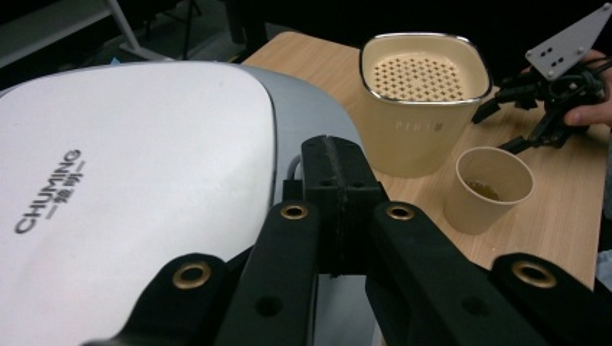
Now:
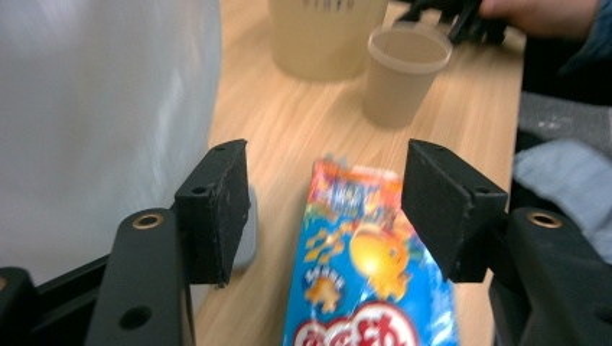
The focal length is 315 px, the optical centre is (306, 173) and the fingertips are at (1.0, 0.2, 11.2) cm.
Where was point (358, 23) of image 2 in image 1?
[440, 140]
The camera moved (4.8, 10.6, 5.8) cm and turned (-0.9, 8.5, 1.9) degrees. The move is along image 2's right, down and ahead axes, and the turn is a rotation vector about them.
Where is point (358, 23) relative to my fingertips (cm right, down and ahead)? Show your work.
Match in image 1: (440, 140)
Lens distortion: small
Corrected for the turn = (440, 140) rotated by (0.9, -8.5, -1.9) degrees = (387, 133)
Parallax in y = 133 - 23 = 110 px
Pixels from centre = 133 - 173 = -40 px
Depth = (focal length * move down - pixels from centre * move ahead) / parallax = (315 * 10.6 - (-40) * 5.8) / 110 = (3339 - (-232)) / 110 = 3571 / 110 = 32.5 cm
Right of the camera ~ 5.5 cm
Down from the camera ~ -15.6 cm
Offset = (right, down, depth) - fingertips = (5.5, -15.6, 32.5) - (1.0, 0.2, 11.2) = (4.5, -15.8, 21.3) cm
Between the fingers? no
